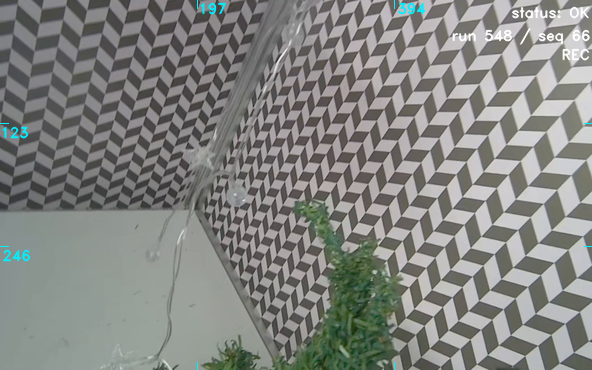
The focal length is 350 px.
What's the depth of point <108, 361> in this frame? 52.2 centimetres from the camera.
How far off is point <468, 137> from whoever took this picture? Maybe 44.7 centimetres.
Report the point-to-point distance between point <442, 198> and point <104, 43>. It's about 56.4 centimetres.
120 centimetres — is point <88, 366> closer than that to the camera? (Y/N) Y
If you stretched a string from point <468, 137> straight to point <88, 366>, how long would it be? Around 60.3 centimetres, point to point.
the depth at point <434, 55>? It's roughly 48.1 centimetres from the lens.
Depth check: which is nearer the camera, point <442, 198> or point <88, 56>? Point <442, 198> is nearer the lens.
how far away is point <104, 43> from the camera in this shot Estimated at 56.9 centimetres.
